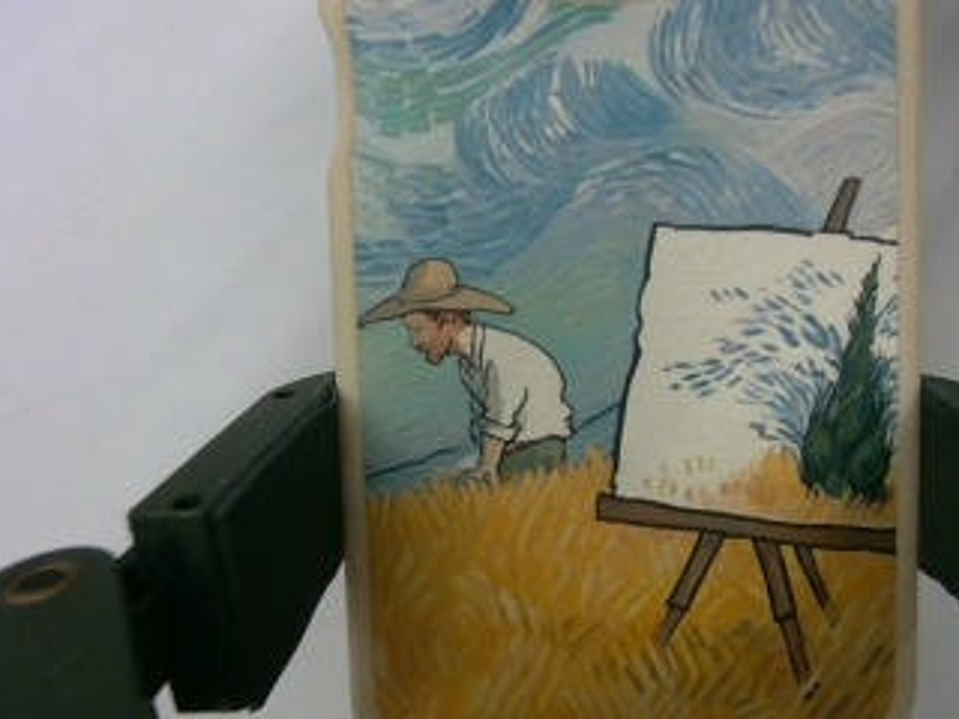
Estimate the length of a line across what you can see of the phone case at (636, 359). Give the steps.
Actual size ~ 7.2 cm
Endpoints: (337, 359), (918, 359)
Size in the image = 918 - 337 = 581 px
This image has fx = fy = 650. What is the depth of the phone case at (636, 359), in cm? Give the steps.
Depth = focal length * actual size / size in the image = 650 * 7.2 / 581 = 8.1 cm
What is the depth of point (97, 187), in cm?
21.4
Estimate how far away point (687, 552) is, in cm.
7.9
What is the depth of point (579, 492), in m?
0.079
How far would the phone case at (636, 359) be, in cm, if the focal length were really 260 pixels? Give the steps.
Depth = focal length * actual size / size in the image = 260 * 7.2 / 581 = 3.2 cm
